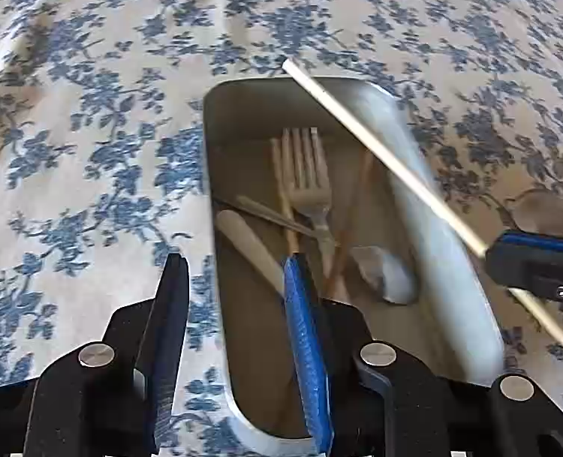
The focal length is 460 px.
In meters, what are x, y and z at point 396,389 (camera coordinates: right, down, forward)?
(0.020, 0.028, 0.075)

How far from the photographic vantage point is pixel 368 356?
8.3cm

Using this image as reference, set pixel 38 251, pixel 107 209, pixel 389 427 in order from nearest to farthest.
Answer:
pixel 389 427, pixel 38 251, pixel 107 209

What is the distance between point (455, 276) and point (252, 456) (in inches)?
5.20

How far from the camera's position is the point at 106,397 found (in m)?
0.08

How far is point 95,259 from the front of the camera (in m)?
0.25

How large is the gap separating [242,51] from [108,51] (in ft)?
0.40

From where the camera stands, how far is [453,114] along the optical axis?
1.204ft

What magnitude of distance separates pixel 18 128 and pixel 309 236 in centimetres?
23.0

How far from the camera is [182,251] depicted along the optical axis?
10.30 inches

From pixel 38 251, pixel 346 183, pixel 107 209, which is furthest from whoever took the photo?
pixel 346 183

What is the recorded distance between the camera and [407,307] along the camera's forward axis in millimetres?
258

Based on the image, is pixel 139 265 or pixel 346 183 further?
pixel 346 183

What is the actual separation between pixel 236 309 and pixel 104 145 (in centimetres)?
15.2

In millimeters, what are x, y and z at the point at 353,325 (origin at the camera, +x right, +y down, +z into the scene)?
(15, 21, 95)

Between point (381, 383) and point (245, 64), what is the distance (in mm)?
342

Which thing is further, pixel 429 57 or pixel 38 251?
pixel 429 57

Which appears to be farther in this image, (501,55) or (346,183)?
(501,55)

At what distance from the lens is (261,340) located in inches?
9.35

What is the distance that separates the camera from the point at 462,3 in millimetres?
508

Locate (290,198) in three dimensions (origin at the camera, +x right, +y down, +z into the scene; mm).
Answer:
(6, -18, 285)

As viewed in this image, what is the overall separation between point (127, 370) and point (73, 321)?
16.6 cm

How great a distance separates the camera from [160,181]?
0.954 ft
